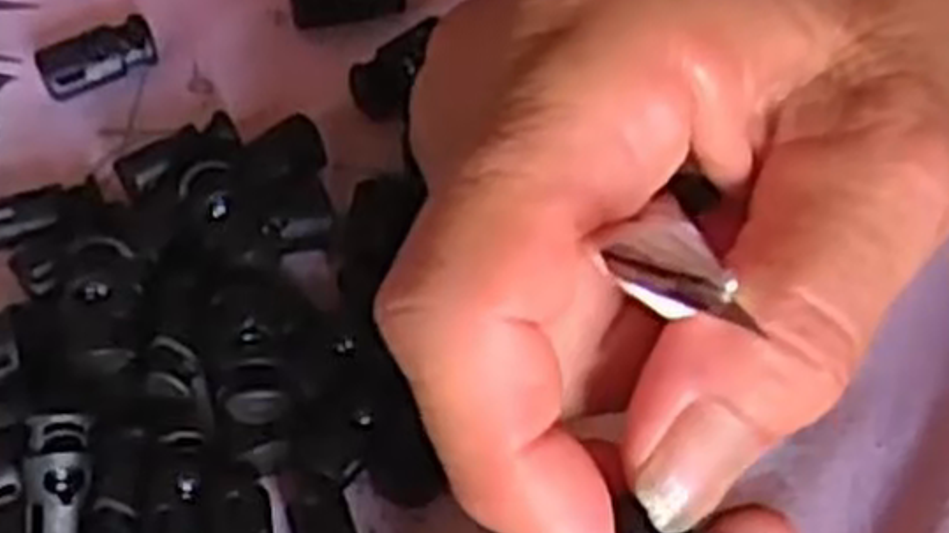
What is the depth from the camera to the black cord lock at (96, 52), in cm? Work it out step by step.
Edges: (40, 81), (153, 34)
Physical size across the line of sight ≈ 2.9 cm
Size in pixels = √((153 − 40)² + (81 − 34)²) = 122 px
Focal length ≈ 1360 px
Depth = focal length × physical size ÷ size in pixels = 1360 × 2.9 ÷ 122 = 32.3 cm
